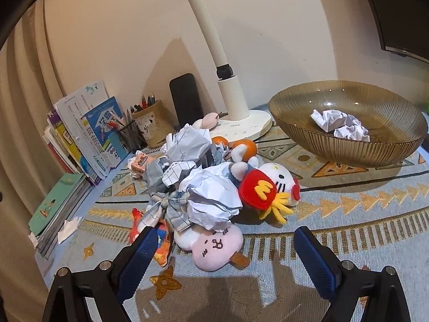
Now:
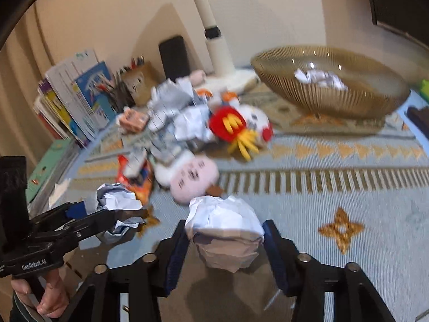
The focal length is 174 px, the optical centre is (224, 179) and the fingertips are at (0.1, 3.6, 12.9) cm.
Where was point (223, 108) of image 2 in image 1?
[251, 172]
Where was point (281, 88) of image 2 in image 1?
[303, 140]
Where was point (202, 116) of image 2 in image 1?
[222, 174]
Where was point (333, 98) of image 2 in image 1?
[357, 150]
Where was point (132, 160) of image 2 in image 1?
[148, 217]
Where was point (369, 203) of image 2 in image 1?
[393, 255]
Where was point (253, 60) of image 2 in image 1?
[270, 105]
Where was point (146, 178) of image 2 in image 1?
[164, 239]
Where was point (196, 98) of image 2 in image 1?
[214, 148]
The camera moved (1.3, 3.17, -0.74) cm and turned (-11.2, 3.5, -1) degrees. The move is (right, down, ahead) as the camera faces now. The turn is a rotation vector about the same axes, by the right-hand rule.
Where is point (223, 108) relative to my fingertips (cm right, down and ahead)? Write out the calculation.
Same point in image 1: (251, 172)
Lens distortion: too large to triangulate
Depth by eye ~ 17.4 cm
Right of the camera ~ -0.1 cm
Down from the camera ~ -7.5 cm
Offset = (right, down, depth) - fingertips = (-0.1, -7.5, 17.4) - (0.1, 3.6, 12.9) = (-0.2, -11.1, 4.5) cm
Would closing now pinch that exact spot? no
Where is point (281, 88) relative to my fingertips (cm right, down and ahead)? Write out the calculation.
Same point in image 1: (303, 140)
Lens distortion: too large to triangulate
Depth by eye ~ 17.9 cm
Right of the camera ~ 6.8 cm
Down from the camera ~ -10.8 cm
Offset = (right, down, depth) - fingertips = (6.8, -10.8, 17.9) - (0.1, 3.6, 12.9) = (6.7, -14.4, 5.0) cm
Would closing now pinch that exact spot? no
